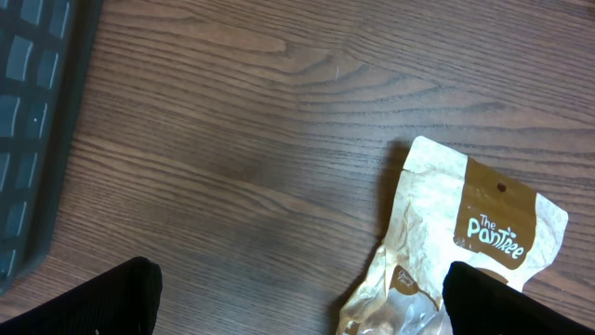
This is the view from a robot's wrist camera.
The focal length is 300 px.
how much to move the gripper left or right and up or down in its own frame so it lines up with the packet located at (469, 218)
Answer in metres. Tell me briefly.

The gripper should go 0.117 m right and 0.048 m down.

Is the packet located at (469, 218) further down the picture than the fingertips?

No.

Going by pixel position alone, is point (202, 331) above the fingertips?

No.

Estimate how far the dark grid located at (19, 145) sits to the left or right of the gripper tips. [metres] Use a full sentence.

I need to move sideways to line up with the dark grid located at (19, 145), and the move is 0.185 m left.

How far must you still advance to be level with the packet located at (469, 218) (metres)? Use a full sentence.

The packet located at (469, 218) lies ahead of the gripper tips, along the gripper axis, by 0.099 m.

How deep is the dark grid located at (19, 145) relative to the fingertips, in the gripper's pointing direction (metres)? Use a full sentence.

The dark grid located at (19, 145) lies ahead of the gripper tips, along the gripper axis, by 0.114 m.

